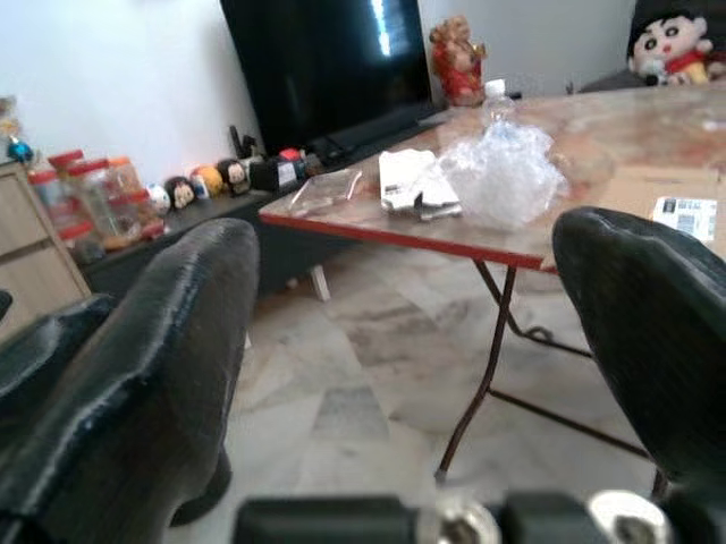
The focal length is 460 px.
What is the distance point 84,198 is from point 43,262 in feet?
1.024

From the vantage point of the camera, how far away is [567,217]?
9.5cm

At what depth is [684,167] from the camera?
0.596 meters

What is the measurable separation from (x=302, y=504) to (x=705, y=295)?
0.189ft

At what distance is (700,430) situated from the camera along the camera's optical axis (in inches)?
2.50

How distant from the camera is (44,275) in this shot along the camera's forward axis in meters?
1.075

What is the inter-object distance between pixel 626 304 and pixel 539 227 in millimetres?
483

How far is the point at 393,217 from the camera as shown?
65.9 cm

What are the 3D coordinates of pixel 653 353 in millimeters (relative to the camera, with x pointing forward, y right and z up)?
(69, 45, -13)

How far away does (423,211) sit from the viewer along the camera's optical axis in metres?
0.626

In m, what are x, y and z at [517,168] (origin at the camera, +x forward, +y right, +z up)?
(0.513, 0.176, 0.109)

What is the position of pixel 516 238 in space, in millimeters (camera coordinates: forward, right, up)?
(513, 175, 30)

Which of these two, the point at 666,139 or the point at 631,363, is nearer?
the point at 631,363

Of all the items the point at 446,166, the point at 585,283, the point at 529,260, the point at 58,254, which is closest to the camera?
the point at 585,283

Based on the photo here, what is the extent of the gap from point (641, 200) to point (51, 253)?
3.864 ft

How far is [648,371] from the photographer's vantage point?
71mm

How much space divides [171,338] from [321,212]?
0.684 m

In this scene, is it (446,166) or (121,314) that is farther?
(446,166)

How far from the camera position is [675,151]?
2.154 feet

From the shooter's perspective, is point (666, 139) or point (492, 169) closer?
point (492, 169)

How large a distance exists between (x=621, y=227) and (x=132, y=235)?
1515 mm

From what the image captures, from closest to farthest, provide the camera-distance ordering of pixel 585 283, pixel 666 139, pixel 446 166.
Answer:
pixel 585 283, pixel 446 166, pixel 666 139

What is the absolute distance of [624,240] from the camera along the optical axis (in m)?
0.075
